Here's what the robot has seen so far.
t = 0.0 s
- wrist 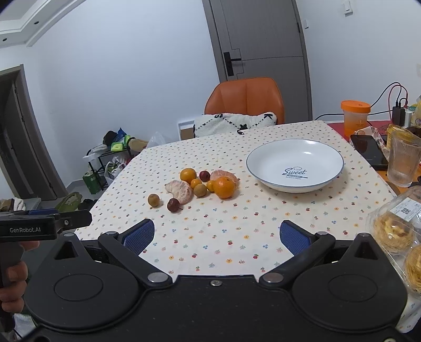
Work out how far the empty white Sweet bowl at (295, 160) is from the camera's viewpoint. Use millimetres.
432 millimetres
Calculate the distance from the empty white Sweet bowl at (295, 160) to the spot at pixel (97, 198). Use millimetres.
2250 millimetres
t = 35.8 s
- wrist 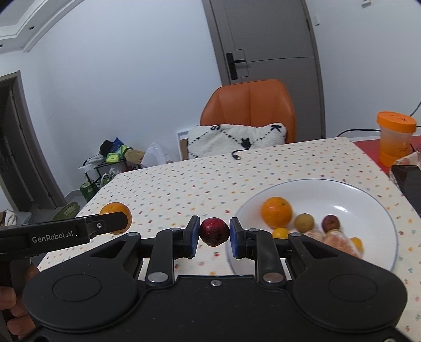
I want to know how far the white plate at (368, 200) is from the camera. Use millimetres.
204 millimetres
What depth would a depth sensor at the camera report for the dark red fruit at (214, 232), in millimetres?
120 millimetres
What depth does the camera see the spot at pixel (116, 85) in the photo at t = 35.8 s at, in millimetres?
1598 millimetres
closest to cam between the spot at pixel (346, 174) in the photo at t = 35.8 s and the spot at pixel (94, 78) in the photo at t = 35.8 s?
the spot at pixel (346, 174) in the photo at t = 35.8 s
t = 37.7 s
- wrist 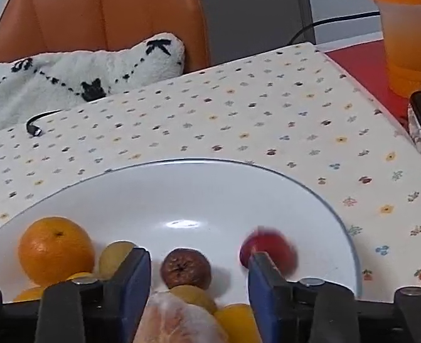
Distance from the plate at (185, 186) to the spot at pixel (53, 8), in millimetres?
778 millimetres
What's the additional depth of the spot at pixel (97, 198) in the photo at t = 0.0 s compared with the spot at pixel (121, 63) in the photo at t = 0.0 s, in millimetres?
372 millimetres
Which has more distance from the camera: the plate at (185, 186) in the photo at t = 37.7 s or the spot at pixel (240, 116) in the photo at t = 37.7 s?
the spot at pixel (240, 116) in the photo at t = 37.7 s
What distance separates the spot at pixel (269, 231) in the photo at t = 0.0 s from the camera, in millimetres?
285 millimetres
